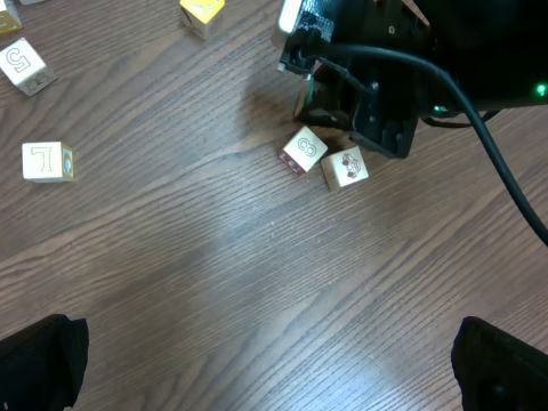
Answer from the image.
Question: Order the point at <43, 242> and the point at <504, 147> by distance to the camera: which is closest?
Answer: the point at <43, 242>

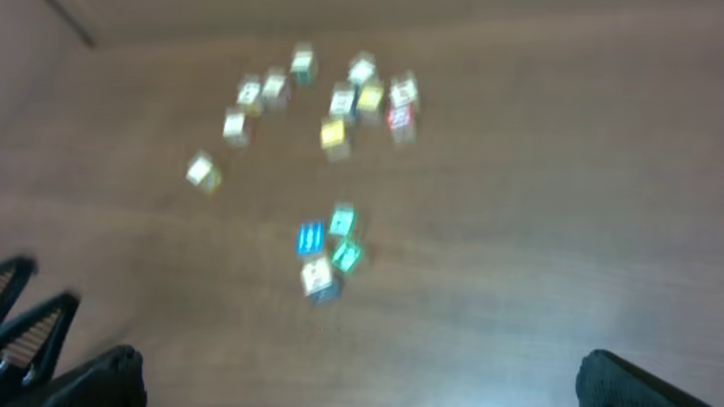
Question: Order the point at <244, 54> and the point at <713, 37> by distance to the camera: which is closest?
Answer: the point at <713, 37>

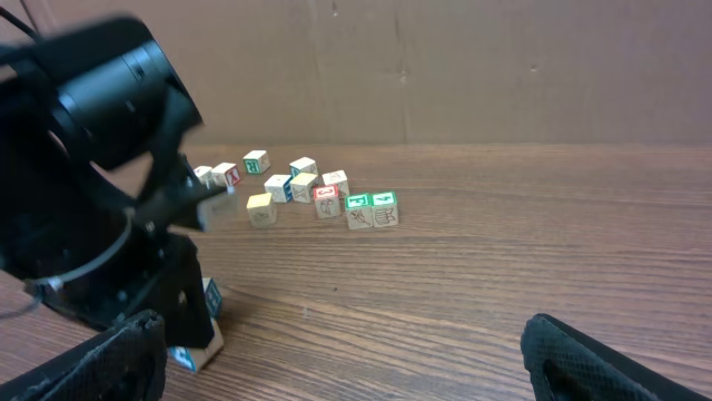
Question: Order the point at <545, 328> and the point at <48, 281> by distance to the camera: which is closest?
Answer: the point at <545, 328>

